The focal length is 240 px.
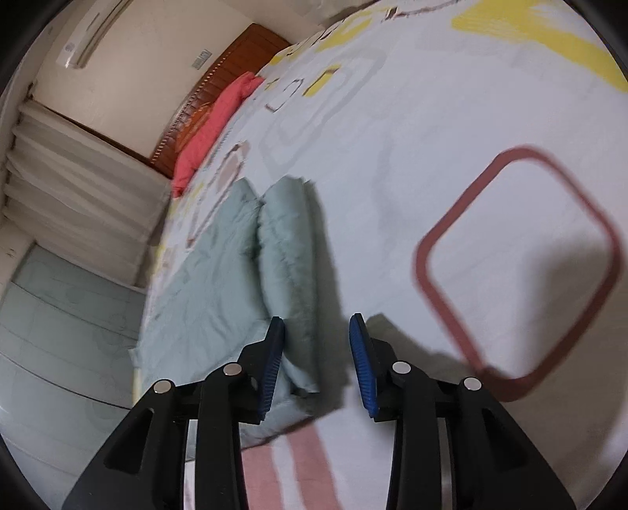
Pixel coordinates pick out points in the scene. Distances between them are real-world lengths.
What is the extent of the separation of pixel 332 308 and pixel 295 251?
0.045m

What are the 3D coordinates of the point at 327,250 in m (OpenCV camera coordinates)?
(0.006, -0.009, 0.161)

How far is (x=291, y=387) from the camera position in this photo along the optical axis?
11.3 cm

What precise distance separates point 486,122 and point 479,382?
0.139 m

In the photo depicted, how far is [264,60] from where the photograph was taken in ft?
3.996

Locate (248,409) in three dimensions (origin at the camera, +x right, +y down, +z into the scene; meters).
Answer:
(-0.021, 0.044, 0.061)

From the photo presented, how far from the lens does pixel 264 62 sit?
1228mm

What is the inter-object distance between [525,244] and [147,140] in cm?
215.8

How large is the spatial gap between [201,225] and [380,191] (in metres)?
0.433

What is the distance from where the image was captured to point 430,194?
11.8 cm

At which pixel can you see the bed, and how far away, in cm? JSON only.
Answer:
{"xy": [393, 137], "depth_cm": 15.7}

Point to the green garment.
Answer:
(243, 275)

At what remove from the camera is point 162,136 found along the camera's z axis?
139.1cm

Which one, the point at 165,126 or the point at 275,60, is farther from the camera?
the point at 165,126

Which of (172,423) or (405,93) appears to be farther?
(405,93)

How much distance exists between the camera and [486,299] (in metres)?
0.081

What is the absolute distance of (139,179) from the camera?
147.4 cm

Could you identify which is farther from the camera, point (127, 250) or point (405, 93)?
point (127, 250)

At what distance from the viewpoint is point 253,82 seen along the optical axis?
39.02 inches
